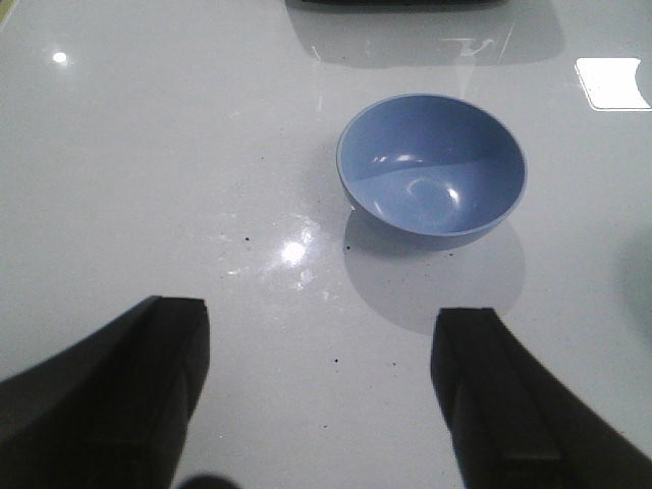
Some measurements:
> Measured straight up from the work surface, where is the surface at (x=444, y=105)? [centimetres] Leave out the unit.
5.1
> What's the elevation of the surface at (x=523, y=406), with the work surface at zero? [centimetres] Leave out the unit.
24.1
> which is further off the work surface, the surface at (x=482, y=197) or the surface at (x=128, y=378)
surface at (x=128, y=378)
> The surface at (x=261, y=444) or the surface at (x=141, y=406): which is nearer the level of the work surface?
surface at (x=261, y=444)
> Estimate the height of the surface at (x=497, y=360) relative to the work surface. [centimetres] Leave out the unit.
23.5
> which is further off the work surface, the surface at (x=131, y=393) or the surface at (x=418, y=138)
surface at (x=131, y=393)
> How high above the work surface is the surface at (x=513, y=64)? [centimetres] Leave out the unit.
0.0
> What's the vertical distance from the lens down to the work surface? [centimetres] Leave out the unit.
32.5
